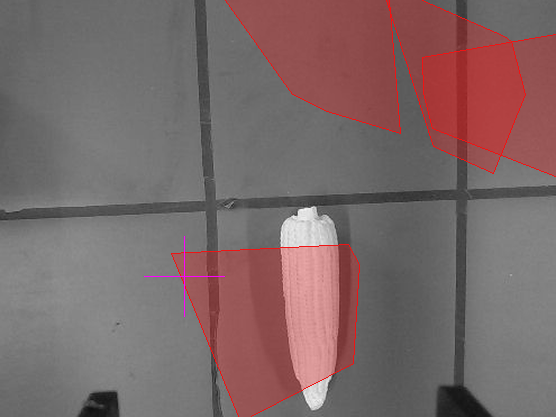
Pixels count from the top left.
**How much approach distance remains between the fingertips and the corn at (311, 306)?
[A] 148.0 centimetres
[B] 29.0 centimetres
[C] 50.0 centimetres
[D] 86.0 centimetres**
B

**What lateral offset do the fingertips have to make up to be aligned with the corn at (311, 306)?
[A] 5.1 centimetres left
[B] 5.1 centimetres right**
B

